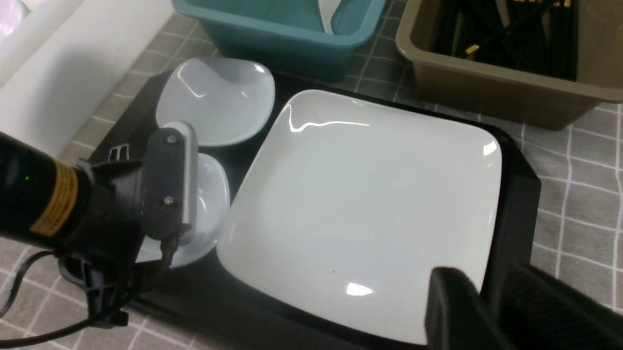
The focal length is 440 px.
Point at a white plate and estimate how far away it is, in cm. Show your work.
Position in the image: (364, 207)
Opposite edges: (242, 185), (490, 247)
Apparent span = sqrt((490 - 242)^2 + (247 - 185)^2) = 256 px
Real span: about 24.3 cm
Distance = focal length * real span / apparent span = 440 * 24.3 / 256 = 41.8 cm
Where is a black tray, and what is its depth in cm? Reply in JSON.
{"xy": [200, 298], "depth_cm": 40.0}
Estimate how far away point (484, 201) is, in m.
0.42
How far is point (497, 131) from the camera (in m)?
0.47
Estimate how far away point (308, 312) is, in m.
0.38
